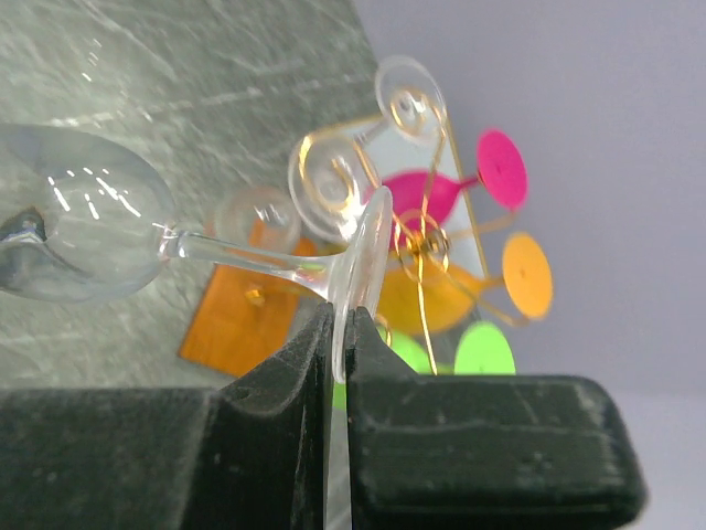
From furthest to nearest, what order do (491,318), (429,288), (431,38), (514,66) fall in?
1. (491,318)
2. (431,38)
3. (514,66)
4. (429,288)

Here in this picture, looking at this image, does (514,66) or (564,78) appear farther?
(514,66)

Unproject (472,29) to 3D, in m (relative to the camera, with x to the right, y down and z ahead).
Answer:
(0.173, -0.361, 0.667)

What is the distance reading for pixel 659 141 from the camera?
0.545 metres

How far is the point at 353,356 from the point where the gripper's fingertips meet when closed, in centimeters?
5.4

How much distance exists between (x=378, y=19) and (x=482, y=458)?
0.878 meters

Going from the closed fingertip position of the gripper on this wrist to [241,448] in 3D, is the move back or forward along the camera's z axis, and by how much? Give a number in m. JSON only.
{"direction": "back", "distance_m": 0.117}

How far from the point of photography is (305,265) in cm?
16.5

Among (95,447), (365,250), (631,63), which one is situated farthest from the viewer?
(631,63)

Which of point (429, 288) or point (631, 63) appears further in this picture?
point (631, 63)

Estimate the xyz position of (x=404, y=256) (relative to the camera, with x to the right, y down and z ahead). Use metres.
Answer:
(0.034, -0.004, 0.348)

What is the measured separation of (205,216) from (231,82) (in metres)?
0.209

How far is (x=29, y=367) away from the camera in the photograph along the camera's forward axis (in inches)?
16.92

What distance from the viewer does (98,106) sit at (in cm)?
51.1

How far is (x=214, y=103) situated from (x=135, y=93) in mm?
101

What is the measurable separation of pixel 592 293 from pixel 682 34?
0.359 meters

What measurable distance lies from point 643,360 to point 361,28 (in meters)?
0.739

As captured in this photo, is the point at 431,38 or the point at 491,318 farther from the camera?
the point at 491,318

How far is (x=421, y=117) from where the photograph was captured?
34.6cm

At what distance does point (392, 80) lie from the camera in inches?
13.36

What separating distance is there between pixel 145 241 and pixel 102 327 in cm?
37.9

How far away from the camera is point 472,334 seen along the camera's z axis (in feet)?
1.041

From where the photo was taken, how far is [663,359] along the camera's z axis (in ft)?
2.047

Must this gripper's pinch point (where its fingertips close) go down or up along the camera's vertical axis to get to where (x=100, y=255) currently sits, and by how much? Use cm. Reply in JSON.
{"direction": "up", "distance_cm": 1.9}

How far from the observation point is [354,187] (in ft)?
0.922

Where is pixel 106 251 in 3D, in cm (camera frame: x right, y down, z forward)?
(-9.5, -0.4, 16.0)

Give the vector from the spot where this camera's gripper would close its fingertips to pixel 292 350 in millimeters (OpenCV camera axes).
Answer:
(-13, 4, -50)
